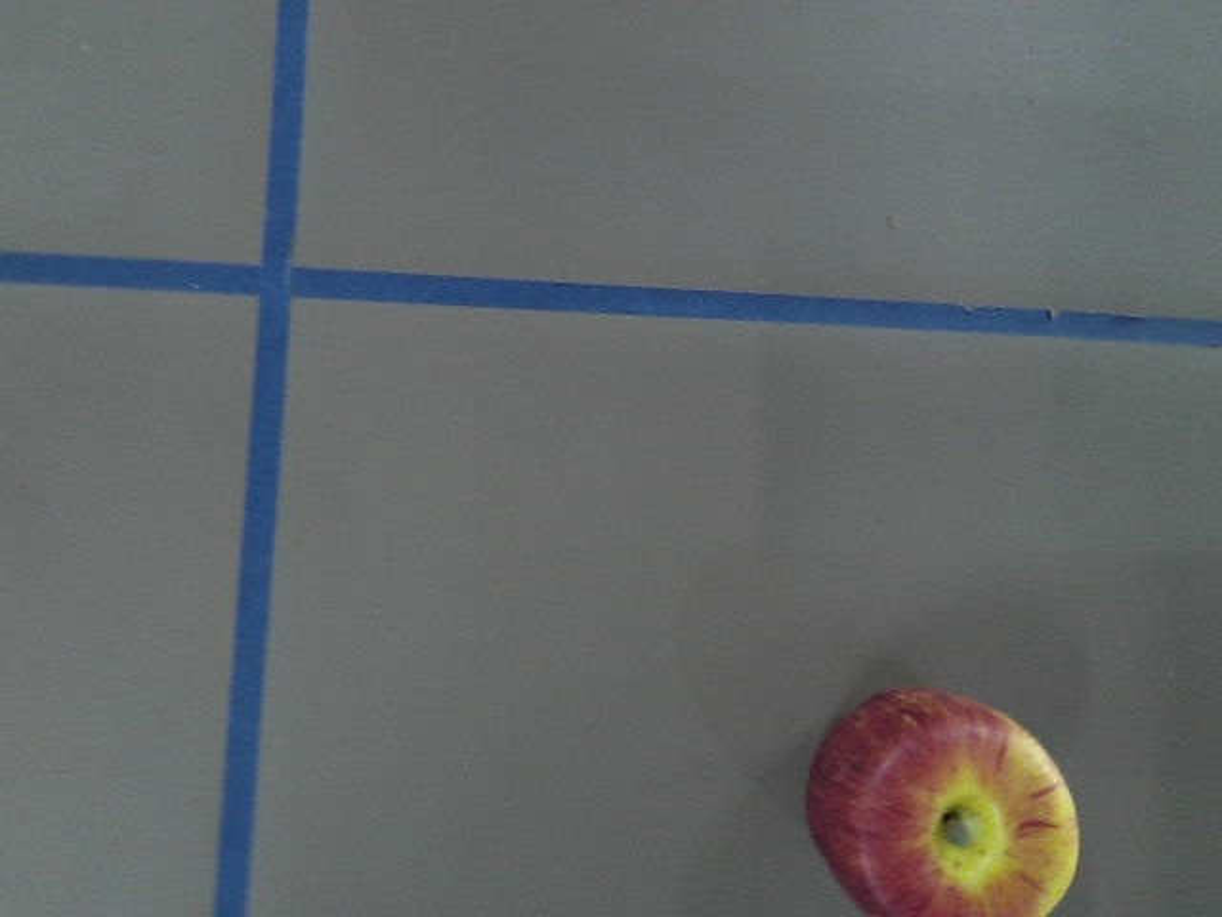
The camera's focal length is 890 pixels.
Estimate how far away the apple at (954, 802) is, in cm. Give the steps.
Actual size ≈ 8.1 cm
Endpoints: (806, 802), (1072, 802)
Size in the image = 1072 − 806 = 266 px
Depth = focal length × actual size ÷ size in the image = 890 × 8.1 ÷ 266 = 27.1 cm
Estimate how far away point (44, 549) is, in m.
0.280
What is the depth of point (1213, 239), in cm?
33.4
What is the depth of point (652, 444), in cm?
30.6
